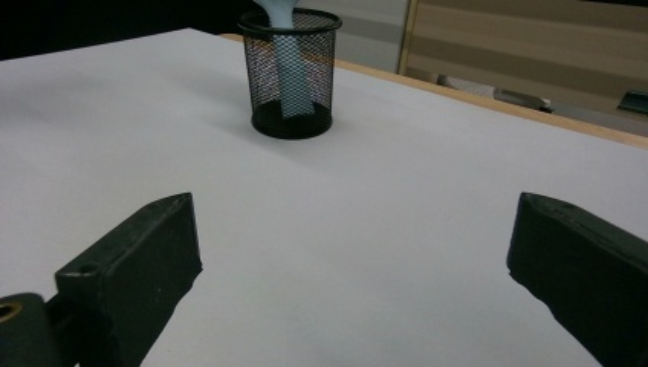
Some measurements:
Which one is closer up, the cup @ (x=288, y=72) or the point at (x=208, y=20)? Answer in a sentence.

The closer one is the cup @ (x=288, y=72).

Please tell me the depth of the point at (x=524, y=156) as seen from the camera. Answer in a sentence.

Its depth is about 306 mm.

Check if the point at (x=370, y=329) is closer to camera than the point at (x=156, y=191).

Yes.

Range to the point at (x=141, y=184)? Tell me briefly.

Roughly 249 mm from the viewpoint.

